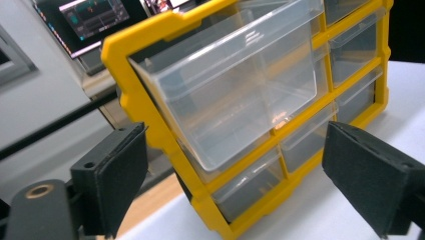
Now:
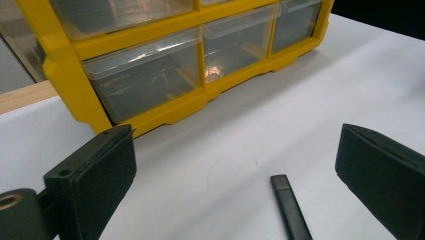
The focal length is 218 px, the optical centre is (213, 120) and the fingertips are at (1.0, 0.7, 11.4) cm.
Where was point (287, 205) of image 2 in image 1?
out of view
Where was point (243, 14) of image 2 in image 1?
[306, 123]
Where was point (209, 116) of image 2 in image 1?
[298, 202]
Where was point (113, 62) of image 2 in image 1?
[228, 189]
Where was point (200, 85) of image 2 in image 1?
[284, 177]
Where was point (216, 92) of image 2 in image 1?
[298, 180]
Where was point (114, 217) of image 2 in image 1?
out of view
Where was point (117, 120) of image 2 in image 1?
[230, 219]
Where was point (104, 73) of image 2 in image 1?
[224, 197]
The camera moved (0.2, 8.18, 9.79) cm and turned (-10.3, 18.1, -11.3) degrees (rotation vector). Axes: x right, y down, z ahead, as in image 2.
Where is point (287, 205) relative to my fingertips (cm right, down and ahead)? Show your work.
Match in image 1: out of view, so can't triangulate
Estimated depth ~ 19.0 cm
Right of the camera = (x - centre x) * depth / focal length = (287 - 213) * 19.0 / 218 = 6.4 cm
Down from the camera = (y - centre y) * depth / focal length = (205 - 120) * 19.0 / 218 = 7.4 cm
Offset = (right, down, depth) - fingertips = (6.4, 7.4, 19.0) - (1.0, 0.7, 11.4) = (5.4, 6.7, 7.6) cm
Is that point where the fingertips would close? no
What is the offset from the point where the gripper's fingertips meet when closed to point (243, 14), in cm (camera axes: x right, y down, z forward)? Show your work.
Match in image 1: (306, 123)
Lens distortion: small
Without the rotation = (306, 123) rotated by (10.3, -18.1, 11.3) degrees = (234, 95)
Parallax in y = 95 - 14 = 81 px
Pixels from centre = 95 - 120 = -25 px
Depth = (focal length * move down - pixels from centre * move ahead) / parallax = (218 * 8.18 - (-25) * 9.79) / 81 = (1783.24 - (-244.75)) / 81 = 2027.99 / 81 = 25.0 cm
Right of the camera = (x - centre x) * depth / focal length = (243 - 213) * 25.0 / 218 = 3.4 cm
Down from the camera = (y - centre y) * depth / focal length = (14 - 120) * 25.0 / 218 = -12.2 cm
Offset = (right, down, depth) - fingertips = (3.4, -12.2, 25.0) - (1.0, 0.7, 11.4) = (2.4, -12.9, 13.6) cm
Is that point where the fingertips would close? no
